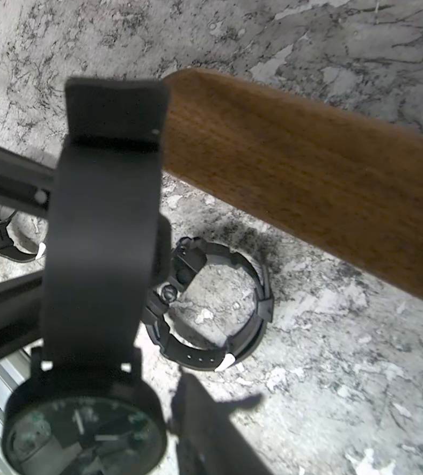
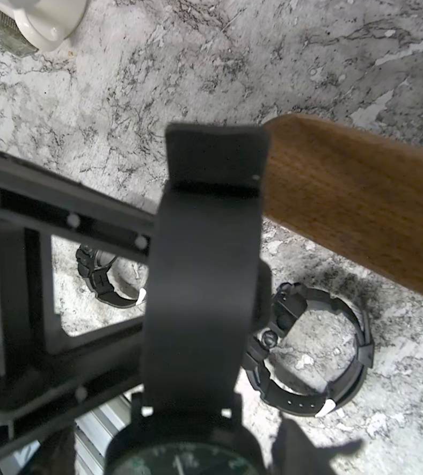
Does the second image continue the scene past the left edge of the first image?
yes

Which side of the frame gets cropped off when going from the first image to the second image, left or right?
right

